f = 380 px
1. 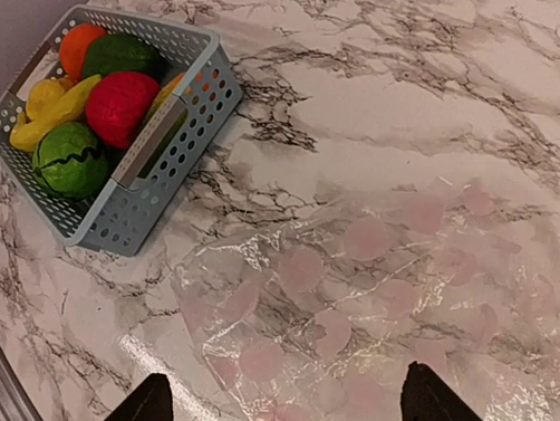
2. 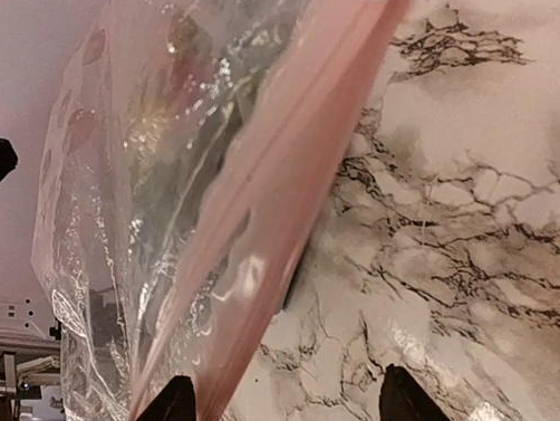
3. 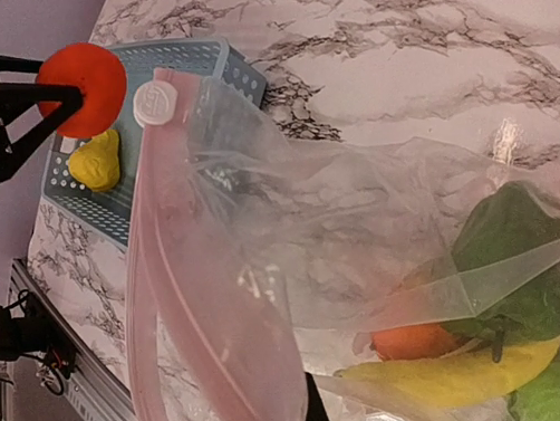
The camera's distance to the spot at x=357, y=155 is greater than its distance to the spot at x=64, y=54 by 88 mm.
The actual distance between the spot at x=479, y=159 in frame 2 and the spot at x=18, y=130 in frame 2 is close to 699 mm.
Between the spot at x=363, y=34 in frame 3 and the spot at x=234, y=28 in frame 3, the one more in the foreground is the spot at x=363, y=34 in frame 3.
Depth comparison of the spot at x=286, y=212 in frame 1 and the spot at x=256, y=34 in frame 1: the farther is the spot at x=256, y=34 in frame 1.
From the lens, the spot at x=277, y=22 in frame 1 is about 389 mm away.
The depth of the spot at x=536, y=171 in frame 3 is 246 mm.
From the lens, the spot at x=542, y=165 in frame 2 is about 108 mm away.
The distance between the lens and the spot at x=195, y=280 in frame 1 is 312 mm.
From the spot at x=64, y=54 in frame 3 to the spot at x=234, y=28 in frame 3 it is 230 mm.
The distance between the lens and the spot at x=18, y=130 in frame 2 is 562 mm.
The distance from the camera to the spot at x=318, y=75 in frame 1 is 347 mm.
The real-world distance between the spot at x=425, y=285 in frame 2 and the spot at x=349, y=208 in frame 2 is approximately 62 mm.
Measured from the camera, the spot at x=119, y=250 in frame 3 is 482 mm away.
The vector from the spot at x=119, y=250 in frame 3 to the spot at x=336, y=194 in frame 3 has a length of 310 mm.
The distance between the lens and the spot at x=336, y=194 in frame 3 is 333 mm.
